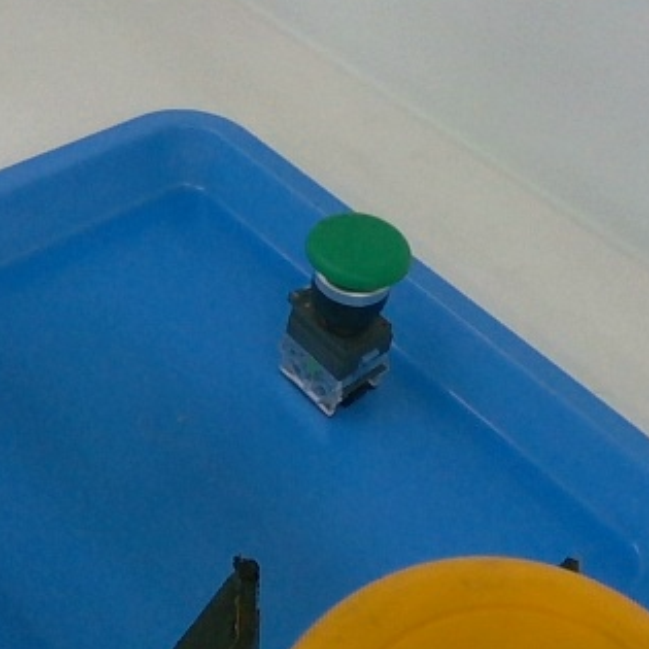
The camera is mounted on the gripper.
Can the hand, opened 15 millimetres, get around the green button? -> Nope.
